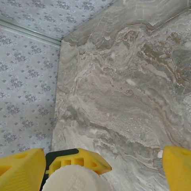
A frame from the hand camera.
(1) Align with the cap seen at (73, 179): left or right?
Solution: Left, judging by the image.
